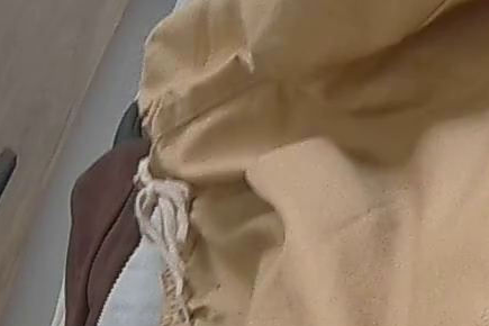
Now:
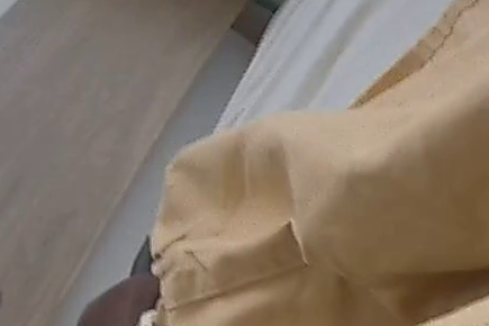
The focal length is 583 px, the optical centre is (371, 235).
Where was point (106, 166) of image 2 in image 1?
[71, 58]
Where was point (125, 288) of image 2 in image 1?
[111, 156]
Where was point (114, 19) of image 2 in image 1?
out of view
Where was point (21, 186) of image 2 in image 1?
out of view
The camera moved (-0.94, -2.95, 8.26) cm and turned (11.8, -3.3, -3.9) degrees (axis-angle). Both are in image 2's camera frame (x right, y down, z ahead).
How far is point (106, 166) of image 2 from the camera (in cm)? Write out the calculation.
Same point in image 1: (71, 58)
Lens distortion: too large to triangulate
Estimated depth ≈ 98.0 cm
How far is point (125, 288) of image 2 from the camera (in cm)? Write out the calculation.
Same point in image 1: (111, 156)
Lens distortion: too large to triangulate
Estimated depth ≈ 51.0 cm
